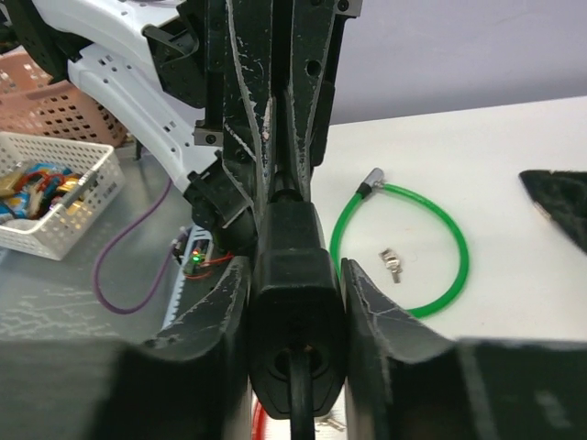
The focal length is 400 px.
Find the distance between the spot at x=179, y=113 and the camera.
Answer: 497mm
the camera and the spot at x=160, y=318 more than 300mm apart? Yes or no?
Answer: Yes
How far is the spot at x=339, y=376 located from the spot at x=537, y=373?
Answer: 85mm
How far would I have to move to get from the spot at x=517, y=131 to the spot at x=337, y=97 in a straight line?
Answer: 329mm
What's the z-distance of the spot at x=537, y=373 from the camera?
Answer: 32mm
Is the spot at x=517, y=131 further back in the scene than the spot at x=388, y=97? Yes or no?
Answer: No
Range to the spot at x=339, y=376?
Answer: 110mm
